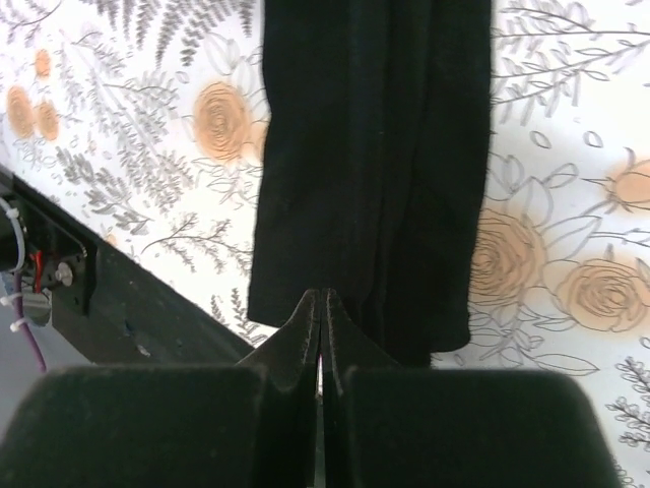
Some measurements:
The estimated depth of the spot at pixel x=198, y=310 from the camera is 254 millimeters.
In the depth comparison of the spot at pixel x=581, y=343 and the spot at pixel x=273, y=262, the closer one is the spot at pixel x=581, y=343.
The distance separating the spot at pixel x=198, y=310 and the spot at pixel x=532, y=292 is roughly 192 millimeters.
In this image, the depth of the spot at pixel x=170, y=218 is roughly 247 millimeters.
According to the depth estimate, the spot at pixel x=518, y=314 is 155 millimeters from the camera.
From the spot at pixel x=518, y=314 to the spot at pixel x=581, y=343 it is 23 millimeters.
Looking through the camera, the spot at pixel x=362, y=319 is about 177 millimeters away.
